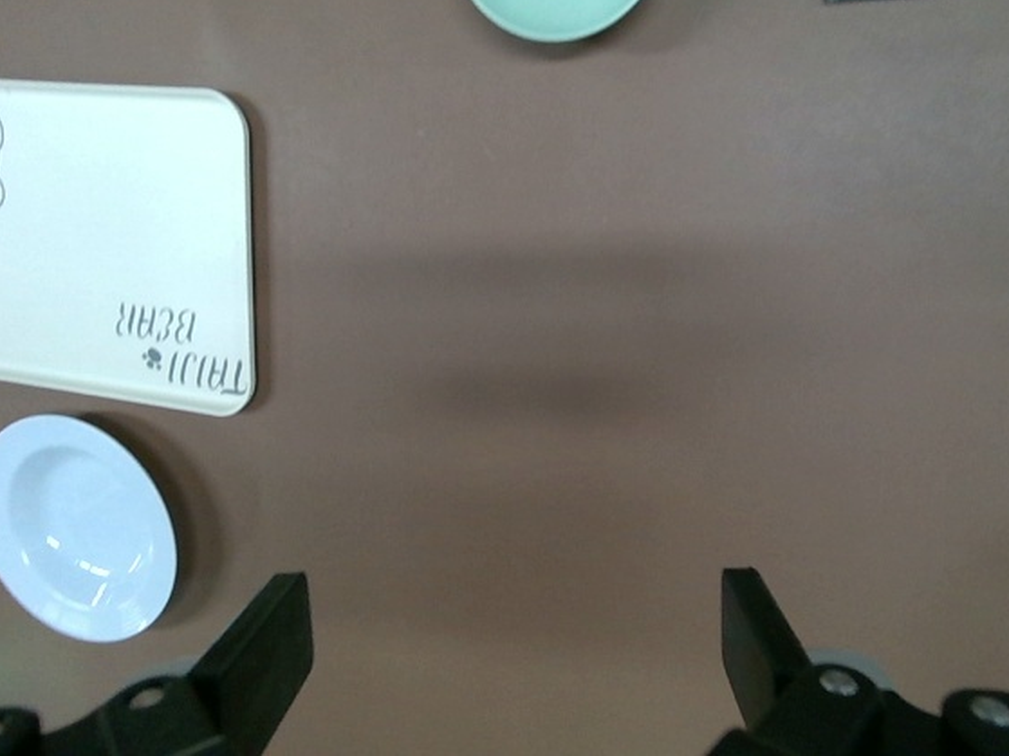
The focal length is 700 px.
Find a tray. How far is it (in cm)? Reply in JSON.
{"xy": [116, 186], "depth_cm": 58.0}
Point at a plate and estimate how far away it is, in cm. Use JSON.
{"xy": [76, 520], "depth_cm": 65.4}
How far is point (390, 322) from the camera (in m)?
0.546
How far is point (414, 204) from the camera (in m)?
0.523
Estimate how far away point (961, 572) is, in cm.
47.6
